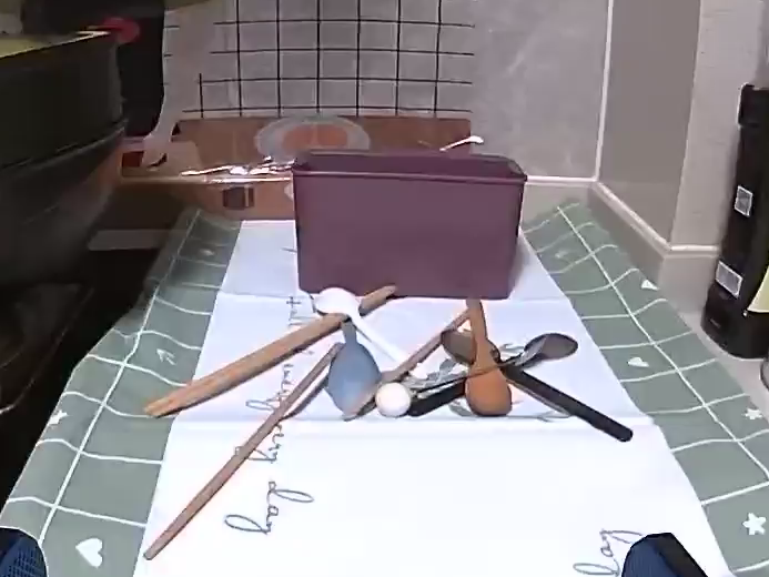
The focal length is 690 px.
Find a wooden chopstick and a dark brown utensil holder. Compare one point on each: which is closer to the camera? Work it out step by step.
Wooden chopstick: pixel (301, 394), depth ≈ 42.7 cm
Dark brown utensil holder: pixel (424, 224), depth ≈ 54.3 cm
Depths: 42.7 < 54.3
Closer: wooden chopstick
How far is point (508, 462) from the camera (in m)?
0.377
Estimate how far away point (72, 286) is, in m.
0.572
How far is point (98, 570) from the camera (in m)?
0.303
